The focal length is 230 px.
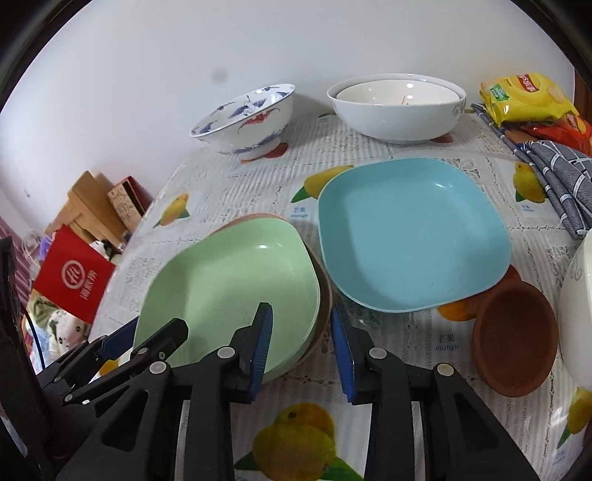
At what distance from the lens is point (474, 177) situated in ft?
0.599

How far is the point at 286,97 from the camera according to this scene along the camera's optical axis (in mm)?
252

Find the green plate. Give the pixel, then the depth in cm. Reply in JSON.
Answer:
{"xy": [229, 281], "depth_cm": 18.8}

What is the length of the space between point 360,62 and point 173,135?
44.5cm

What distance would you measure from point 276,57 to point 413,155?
29.8cm

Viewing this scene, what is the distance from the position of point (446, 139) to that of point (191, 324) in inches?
14.56

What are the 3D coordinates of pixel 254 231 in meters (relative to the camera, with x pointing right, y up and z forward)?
(-0.040, 0.018, 0.191)

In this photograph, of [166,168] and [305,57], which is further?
[166,168]

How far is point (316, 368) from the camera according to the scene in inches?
5.31

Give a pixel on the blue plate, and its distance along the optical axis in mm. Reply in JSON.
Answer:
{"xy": [411, 236], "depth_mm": 166}

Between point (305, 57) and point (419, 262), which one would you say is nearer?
point (419, 262)

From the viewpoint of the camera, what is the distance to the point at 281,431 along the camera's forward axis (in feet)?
0.373

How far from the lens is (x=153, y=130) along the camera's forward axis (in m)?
0.424

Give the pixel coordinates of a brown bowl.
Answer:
(516, 337)

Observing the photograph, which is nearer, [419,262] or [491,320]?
[491,320]

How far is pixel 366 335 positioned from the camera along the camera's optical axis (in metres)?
0.091

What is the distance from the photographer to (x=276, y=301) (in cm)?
16.2

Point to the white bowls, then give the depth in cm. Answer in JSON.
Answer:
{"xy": [396, 107], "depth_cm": 18.2}

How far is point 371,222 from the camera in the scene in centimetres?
18.4

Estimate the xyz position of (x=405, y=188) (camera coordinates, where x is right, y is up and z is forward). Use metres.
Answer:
(0.098, 0.059, 0.192)

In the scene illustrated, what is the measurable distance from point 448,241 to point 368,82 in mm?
306
